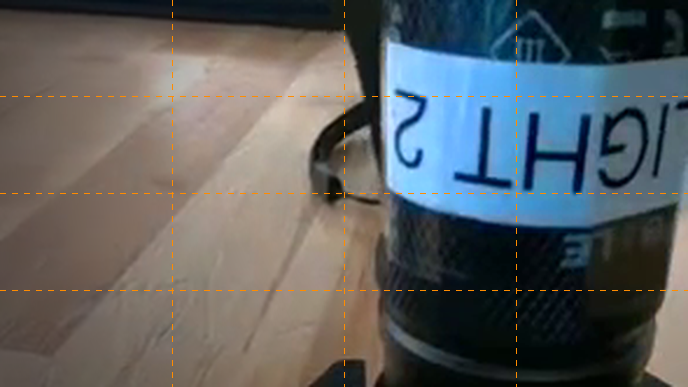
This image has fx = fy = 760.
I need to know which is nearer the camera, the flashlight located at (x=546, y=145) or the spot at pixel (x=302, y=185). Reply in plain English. Of the flashlight located at (x=546, y=145) and the spot at pixel (x=302, y=185), nearest the camera position is the flashlight located at (x=546, y=145).
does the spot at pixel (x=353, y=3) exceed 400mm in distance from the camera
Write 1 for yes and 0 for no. 0
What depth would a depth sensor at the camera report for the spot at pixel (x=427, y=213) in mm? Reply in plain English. The camera is separated from the spot at pixel (x=427, y=213) by 68mm.
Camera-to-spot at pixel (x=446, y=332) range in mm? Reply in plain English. From where the picture was taken, the spot at pixel (x=446, y=332) is about 69mm away.
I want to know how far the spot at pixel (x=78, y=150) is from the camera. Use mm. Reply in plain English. Relative to the camera, the spot at pixel (x=78, y=150) sits at a depth of 303mm.
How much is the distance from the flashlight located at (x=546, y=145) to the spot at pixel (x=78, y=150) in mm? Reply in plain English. The vector from the flashlight located at (x=546, y=145) to the spot at pixel (x=78, y=150) has a length of 269mm.
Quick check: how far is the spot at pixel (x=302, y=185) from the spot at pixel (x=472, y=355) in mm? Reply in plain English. The direct distance between the spot at pixel (x=302, y=185) and the spot at pixel (x=472, y=355) works out to 212mm.
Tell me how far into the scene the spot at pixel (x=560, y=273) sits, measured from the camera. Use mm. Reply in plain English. The spot at pixel (x=560, y=273) is at a depth of 64mm.
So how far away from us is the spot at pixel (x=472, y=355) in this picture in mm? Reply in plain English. The distance from the camera to the spot at pixel (x=472, y=355) is 68mm.
